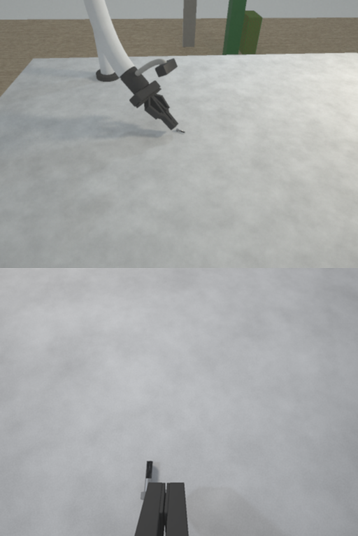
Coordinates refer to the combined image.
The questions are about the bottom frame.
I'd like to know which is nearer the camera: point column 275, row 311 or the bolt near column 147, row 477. the bolt near column 147, row 477
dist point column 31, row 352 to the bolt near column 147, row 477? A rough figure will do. 0.16 meters
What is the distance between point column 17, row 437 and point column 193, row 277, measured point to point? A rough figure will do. 0.25 meters
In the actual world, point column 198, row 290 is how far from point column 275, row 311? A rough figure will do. 0.09 meters
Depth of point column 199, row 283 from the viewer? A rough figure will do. 0.28 meters
